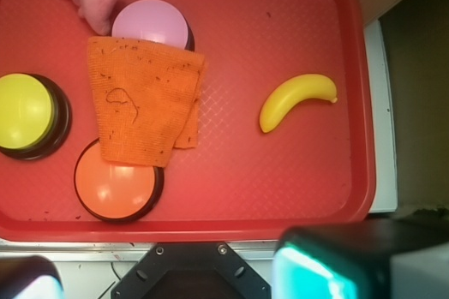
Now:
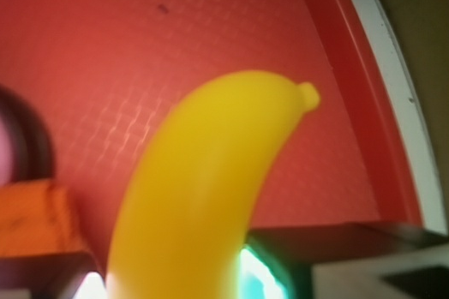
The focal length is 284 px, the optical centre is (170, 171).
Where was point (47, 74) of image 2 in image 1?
[201, 23]
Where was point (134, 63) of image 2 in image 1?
[245, 34]
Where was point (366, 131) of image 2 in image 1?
[355, 111]
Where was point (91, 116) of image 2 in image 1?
[215, 50]
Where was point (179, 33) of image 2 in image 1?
[272, 29]
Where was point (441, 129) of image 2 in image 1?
[402, 129]
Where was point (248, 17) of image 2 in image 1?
[309, 34]
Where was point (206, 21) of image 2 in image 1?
[288, 28]
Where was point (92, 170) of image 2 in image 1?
[205, 76]
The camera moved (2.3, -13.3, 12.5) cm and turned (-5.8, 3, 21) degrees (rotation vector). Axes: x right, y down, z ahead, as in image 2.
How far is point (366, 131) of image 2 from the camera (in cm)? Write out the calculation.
Match in image 1: (355, 111)
Lens distortion: too large to triangulate
Estimated depth: about 16.5 cm
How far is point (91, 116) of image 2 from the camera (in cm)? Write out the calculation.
Match in image 1: (215, 50)
Lens distortion: small
With the camera's turn undone = (215, 50) rotated by (5.8, -3, -21) degrees = (148, 9)
Parallax in y = 9 - 116 = -107 px
Pixels from centre = 9 - 171 = -162 px
Depth = (focal length * move down - pixels from centre * move ahead) / parallax = (284 * (-13.3) - (-162) * 12.5) / (-107) = (-3777.2 - (-2025)) / (-107) = -1752.2 / (-107) = 16.4 cm
